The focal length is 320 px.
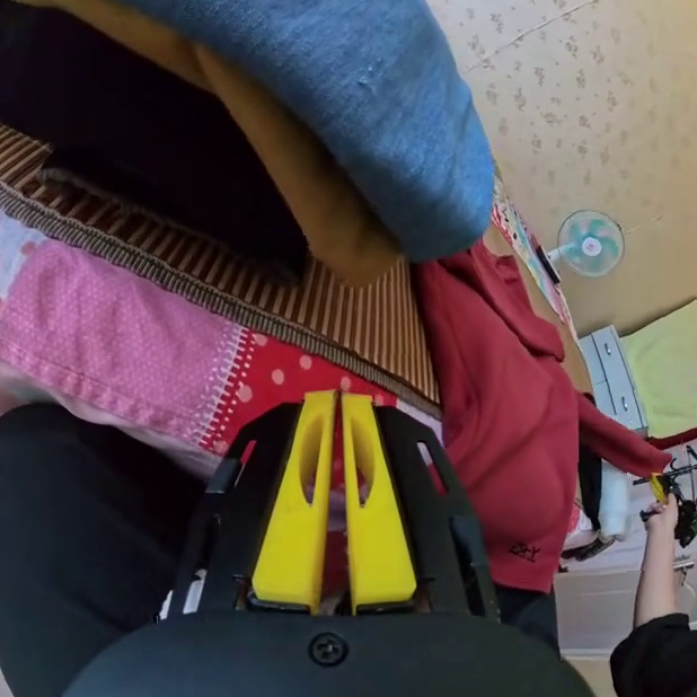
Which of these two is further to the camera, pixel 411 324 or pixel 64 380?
pixel 411 324

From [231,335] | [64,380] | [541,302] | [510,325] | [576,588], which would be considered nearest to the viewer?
[64,380]

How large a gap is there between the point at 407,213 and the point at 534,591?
23.72 inches

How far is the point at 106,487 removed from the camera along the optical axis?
0.133 meters

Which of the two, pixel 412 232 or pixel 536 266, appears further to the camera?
pixel 536 266

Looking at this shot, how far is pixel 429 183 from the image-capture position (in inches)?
4.29

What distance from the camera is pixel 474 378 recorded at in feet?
0.874

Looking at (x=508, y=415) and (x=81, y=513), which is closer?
(x=81, y=513)

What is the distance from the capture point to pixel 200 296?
165mm

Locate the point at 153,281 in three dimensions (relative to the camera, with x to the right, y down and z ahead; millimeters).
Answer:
(-101, -38, 149)

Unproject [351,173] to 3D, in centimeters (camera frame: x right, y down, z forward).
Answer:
(0.1, -6.0, 10.1)

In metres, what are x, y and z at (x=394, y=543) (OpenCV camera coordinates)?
(0.011, 0.044, 0.064)

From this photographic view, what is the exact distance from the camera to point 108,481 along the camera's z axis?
136 mm

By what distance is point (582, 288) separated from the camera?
6.303 ft

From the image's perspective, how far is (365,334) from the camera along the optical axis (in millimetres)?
229

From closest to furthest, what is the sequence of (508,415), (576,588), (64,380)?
1. (64,380)
2. (508,415)
3. (576,588)

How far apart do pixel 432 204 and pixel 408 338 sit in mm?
159

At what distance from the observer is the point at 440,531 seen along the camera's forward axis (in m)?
0.066

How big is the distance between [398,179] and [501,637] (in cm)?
12.9

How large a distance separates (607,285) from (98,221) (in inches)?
104.97

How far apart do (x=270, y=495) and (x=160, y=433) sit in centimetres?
10.7

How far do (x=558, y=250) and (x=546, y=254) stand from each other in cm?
8.4

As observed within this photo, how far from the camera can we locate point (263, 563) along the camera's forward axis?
0.058m
